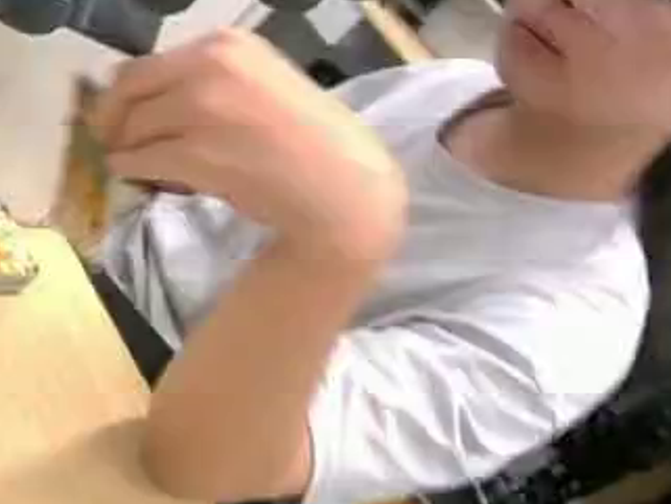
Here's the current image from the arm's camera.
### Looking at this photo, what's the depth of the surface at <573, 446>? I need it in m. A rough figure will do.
Roughly 1.48 m from the viewpoint.

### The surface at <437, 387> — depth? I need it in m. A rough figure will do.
Estimated at 0.48 m.

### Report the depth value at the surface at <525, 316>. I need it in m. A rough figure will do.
0.51 m or so.

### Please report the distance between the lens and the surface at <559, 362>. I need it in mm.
508 mm, roughly.

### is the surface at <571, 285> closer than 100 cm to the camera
yes

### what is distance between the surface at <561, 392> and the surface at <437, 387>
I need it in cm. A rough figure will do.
About 7 cm, straight-line.

